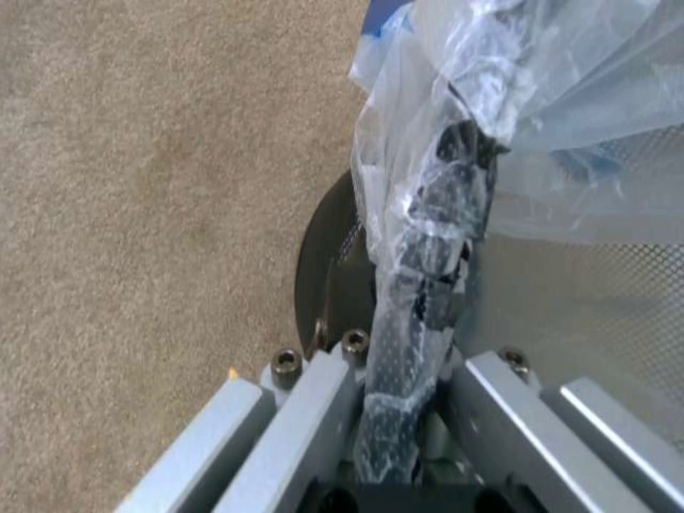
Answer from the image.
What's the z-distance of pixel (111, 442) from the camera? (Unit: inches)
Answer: It's about 12.2 in away.
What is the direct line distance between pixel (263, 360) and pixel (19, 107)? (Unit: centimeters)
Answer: Close to 29.7 cm.
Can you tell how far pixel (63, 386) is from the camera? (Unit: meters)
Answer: Maybe 0.308 m.
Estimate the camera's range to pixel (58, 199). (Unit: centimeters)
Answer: Looks like 32.2 cm.
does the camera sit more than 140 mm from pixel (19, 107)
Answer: Yes
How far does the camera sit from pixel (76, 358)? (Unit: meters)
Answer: 0.312 m from the camera.
